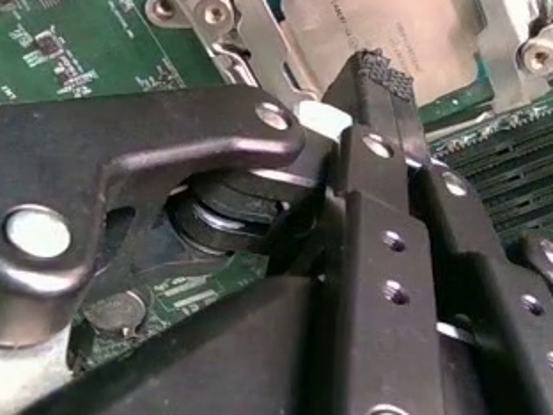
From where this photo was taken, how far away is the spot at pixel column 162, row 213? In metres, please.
0.113 metres from the camera.
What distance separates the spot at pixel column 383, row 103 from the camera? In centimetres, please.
About 14.4 centimetres from the camera.
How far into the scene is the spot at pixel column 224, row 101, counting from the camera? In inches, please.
It's 4.4 inches away.
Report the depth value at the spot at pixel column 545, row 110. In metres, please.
I'd say 0.190 metres.
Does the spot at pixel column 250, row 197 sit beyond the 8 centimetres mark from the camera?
yes
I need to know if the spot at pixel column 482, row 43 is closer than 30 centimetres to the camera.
yes
